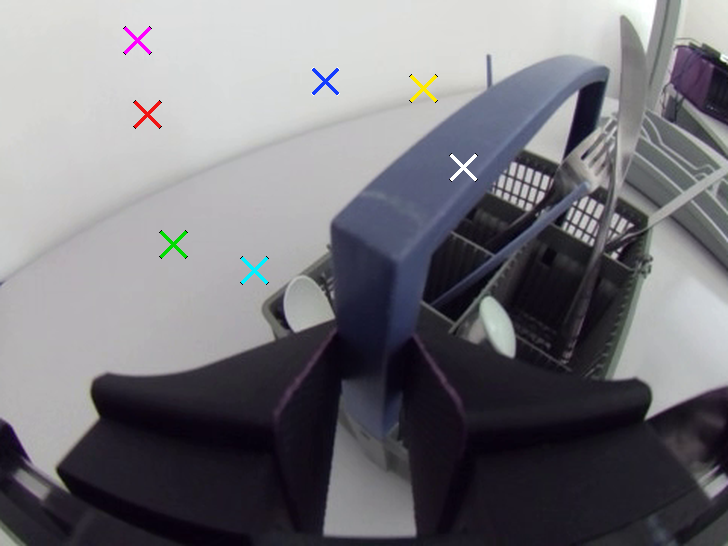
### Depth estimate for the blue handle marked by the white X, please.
about 0.064 m

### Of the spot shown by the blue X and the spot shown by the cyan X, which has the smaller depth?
the spot shown by the cyan X

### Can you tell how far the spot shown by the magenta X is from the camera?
about 0.289 m

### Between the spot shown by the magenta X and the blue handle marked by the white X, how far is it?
about 0.469 m

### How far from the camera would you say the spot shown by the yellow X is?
about 0.567 m

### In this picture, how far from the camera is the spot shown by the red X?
about 0.367 m

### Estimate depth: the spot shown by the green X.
about 0.362 m

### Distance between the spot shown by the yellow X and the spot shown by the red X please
about 0.475 m

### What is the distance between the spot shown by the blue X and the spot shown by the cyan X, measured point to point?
about 0.332 m

